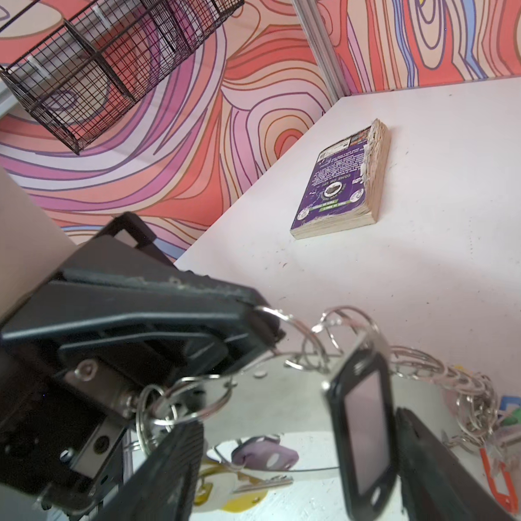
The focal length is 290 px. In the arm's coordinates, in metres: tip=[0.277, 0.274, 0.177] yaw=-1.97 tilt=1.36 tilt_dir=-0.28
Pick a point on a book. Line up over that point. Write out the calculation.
Book: at (341, 199)
Spot straight below the gripper: below the picture
Error right in the picture ≈ 0.009 m
Error up in the picture ≈ 0.324 m
Picture right, in the arm's axes = (cos(yaw), sin(yaw)) = (cos(-1.97), sin(-1.97)) = (-0.389, -0.921)
Picture up, in the arm's axes = (-sin(yaw), cos(yaw)) = (0.921, -0.389)
Move = error right × picture right + error up × picture up = 0.009 × (-0.389, -0.921) + 0.324 × (0.921, -0.389) = (0.295, -0.134) m
Target = tip + move = (0.277, 0.274) + (0.295, -0.134) = (0.572, 0.140) m
Length of the move = √(0.295² + (-0.134)²) = 0.324 m
Lined up before moving (within 0.02 m)? 0.324 ≥ 0.02, so no
